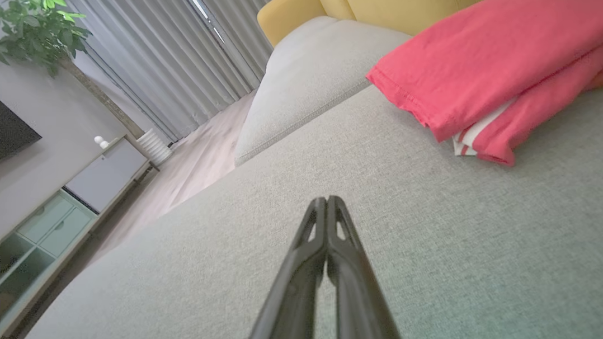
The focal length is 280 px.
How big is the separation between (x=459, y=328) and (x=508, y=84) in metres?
0.158

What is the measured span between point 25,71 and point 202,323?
11.962 feet

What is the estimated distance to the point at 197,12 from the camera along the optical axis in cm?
332.7

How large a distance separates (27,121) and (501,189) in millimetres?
3404

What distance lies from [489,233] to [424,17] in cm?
61.2

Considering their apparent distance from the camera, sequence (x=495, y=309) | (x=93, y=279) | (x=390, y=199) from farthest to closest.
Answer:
(x=93, y=279) > (x=390, y=199) > (x=495, y=309)

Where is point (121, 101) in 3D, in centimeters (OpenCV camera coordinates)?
(-224.2, -84.6, 362.5)

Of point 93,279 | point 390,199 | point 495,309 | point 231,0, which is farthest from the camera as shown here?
point 231,0

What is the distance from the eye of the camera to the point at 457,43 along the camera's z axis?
229 mm

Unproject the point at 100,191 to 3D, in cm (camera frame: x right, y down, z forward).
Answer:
(-163.9, 18.4, 234.8)

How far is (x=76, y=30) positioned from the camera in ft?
9.123

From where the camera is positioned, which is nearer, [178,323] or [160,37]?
[178,323]

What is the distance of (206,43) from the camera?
11.451 feet

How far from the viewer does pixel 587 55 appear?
164 mm

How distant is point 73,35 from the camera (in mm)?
2748

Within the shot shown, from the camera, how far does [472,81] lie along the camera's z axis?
7.99 inches

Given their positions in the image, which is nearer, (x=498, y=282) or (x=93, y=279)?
(x=498, y=282)

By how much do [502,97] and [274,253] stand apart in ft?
0.686

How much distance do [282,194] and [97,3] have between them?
4217mm

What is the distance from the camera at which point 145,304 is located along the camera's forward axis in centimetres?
29.8

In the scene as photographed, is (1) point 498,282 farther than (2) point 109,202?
No

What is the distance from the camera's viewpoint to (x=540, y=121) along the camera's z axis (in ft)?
0.528

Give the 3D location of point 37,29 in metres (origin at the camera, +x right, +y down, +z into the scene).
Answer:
(-2.358, -1.251, 2.567)
